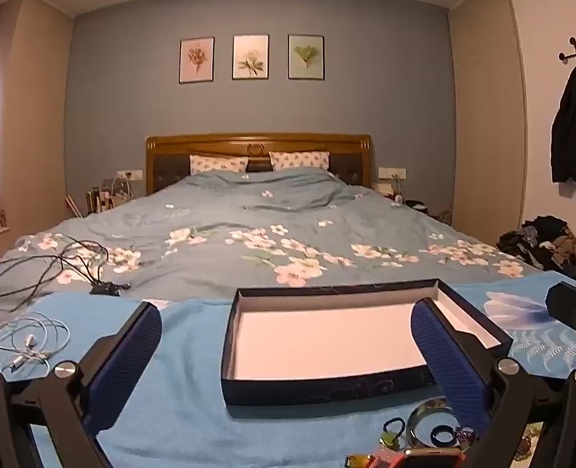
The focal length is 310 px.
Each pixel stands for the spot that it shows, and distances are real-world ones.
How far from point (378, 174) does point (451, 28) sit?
65.38 inches

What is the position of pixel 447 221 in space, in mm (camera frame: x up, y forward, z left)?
(95, 2607, -1475)

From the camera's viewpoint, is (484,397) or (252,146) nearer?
(484,397)

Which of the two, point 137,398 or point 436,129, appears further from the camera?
point 436,129

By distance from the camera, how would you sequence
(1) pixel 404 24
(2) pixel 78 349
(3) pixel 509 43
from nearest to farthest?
(2) pixel 78 349
(3) pixel 509 43
(1) pixel 404 24

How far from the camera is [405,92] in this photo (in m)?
2.327

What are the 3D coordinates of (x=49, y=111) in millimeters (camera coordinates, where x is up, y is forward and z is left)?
(1049, 1990, 2129)

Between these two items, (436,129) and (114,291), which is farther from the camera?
(436,129)

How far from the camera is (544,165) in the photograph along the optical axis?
142.3 cm

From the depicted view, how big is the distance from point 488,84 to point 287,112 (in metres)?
1.671

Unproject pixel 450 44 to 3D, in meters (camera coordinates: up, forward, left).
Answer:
(1.753, 2.212, -1.544)

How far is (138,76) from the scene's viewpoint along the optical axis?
2190mm

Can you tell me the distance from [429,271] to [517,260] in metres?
0.366

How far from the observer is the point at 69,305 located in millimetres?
368

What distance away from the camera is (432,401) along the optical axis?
0.230 meters

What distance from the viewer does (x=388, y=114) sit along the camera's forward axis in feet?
7.777

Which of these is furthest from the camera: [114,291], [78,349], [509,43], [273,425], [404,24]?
[404,24]

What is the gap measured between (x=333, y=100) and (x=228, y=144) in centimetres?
91.4

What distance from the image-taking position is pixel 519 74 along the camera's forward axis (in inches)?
58.51

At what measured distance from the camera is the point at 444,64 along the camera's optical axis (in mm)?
2262

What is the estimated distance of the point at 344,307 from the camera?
41.8cm

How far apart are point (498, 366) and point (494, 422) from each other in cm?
2.2

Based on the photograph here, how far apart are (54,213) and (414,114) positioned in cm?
334.0
